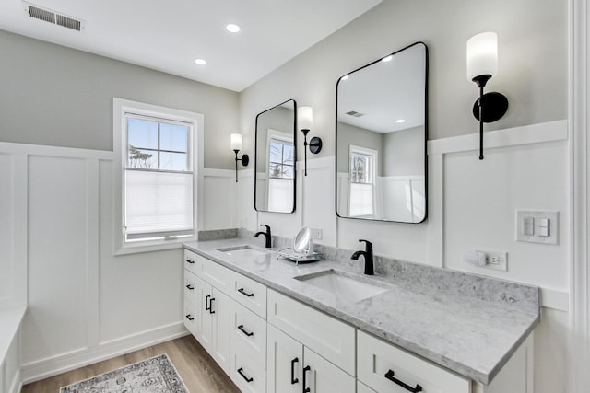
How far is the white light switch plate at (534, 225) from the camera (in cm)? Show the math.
Edge pixels: (515, 227), (558, 227)
True size ~ 18.2 cm
Size in pixels = 558 - 515 = 43 px
Focal length ~ 280 px
Depth = focal length * true size / size in pixels = 280 * 18.2 / 43 = 118.5 cm
